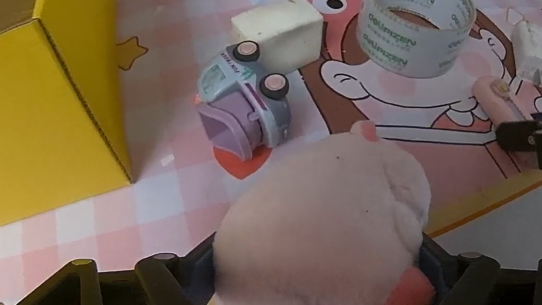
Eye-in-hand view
To fit around the toy car at <243, 108>, the fingers should spread 50 mm.
Of the yellow cardboard box and the toy car at <243, 108>, the one farther from the camera is the toy car.
Measured point to point, the yellow cardboard box at <17, 121> and the pink plush toy at <317, 250> are 132 mm apart.
The pink plush toy is at a depth of 105 mm.
